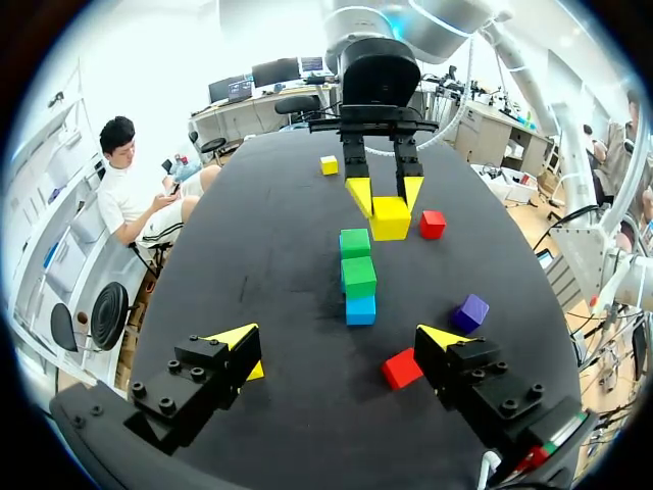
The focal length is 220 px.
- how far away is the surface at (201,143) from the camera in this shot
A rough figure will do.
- I'd estimate 220cm.
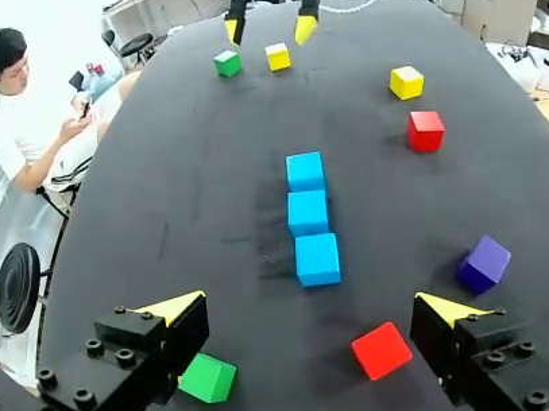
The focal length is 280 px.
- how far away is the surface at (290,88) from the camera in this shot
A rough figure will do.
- I'd estimate 36cm.
